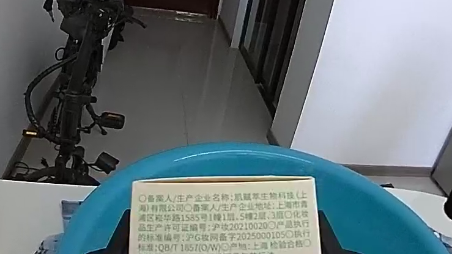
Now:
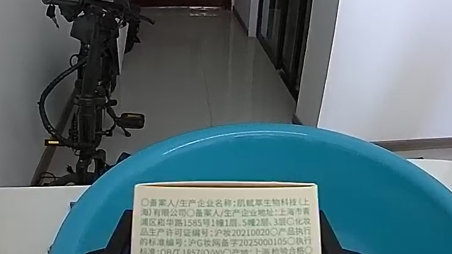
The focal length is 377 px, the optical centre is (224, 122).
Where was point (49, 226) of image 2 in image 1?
[40, 222]
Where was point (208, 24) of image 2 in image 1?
[191, 30]
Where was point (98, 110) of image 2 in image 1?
[81, 106]
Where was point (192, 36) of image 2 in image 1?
[175, 41]
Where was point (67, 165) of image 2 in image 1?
[42, 157]
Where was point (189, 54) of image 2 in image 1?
[171, 59]
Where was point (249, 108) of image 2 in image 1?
[225, 120]
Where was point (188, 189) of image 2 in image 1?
moved
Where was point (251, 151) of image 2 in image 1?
[244, 169]
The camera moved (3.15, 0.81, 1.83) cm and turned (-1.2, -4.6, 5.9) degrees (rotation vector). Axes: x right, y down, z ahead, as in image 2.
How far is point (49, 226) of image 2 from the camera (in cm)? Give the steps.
In image 1: (40, 222)
Lens distortion: too large to triangulate
Estimated depth ≈ 38.1 cm
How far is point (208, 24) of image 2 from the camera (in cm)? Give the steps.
In image 1: (191, 30)
Lens distortion: small
Corrected for the turn = (191, 30) rotated by (1.2, 4.6, -5.9) degrees = (212, 24)
Parallax in x = 212 − 208 = 4 px, too small to triangulate
Estimated depth ≈ 358.7 cm
